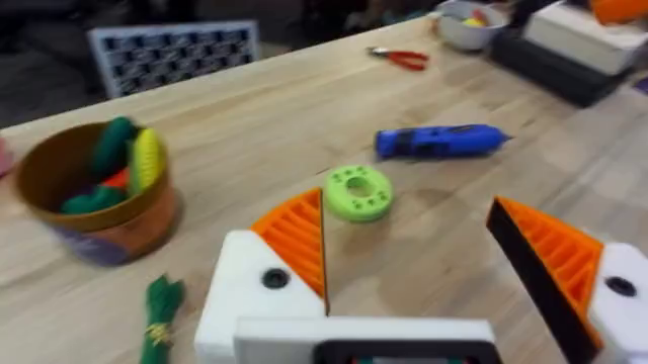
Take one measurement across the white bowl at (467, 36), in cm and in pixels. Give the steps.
Real span ≈ 14.5 cm
Edges: (437, 25), (506, 25)
Span in the image = 506 - 437 = 69 px
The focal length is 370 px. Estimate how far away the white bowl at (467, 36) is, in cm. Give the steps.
Depth = focal length × real span / span in the image = 370 × 14.5 / 69 = 77.8 cm
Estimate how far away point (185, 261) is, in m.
0.411
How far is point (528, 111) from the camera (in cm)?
68.7
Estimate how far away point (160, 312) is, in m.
0.350
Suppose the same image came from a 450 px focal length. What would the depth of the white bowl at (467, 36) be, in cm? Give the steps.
Depth = focal length × real span / span in the image = 450 × 14.5 / 69 = 94.6 cm
